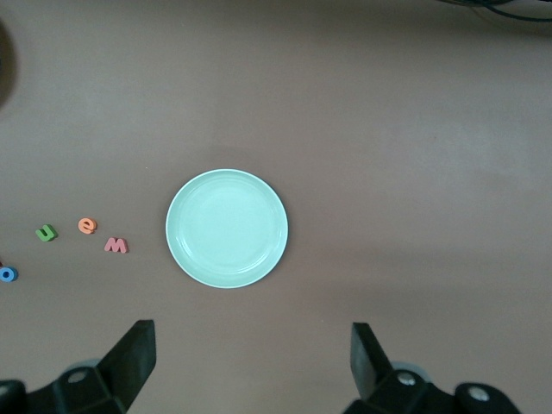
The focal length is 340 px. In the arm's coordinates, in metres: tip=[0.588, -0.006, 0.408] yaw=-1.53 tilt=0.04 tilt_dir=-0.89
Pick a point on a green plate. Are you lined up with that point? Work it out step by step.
Green plate: pixel (227, 228)
Spot straight below the gripper: (261, 221)
Error right in the image ~ -0.058 m
Error up in the image ~ -0.011 m
Image right, in the arm's axes = (cos(yaw), sin(yaw)) = (cos(-1.53), sin(-1.53)) = (0.041, -0.999)
Image up, in the arm's axes = (-sin(yaw), cos(yaw)) = (0.999, 0.041)
Move = error right * image right + error up * image up = -0.058 * (0.041, -0.999) + (-0.011) * (0.999, 0.041) = (-0.013, 0.057) m
Target = tip + move = (0.588, -0.006) + (-0.013, 0.057) = (0.575, 0.051) m
Length of the move = sqrt((-0.013)**2 + 0.057**2) = 0.058 m
Lined up (within 0.02 m)? 0.058 >= 0.02, so no
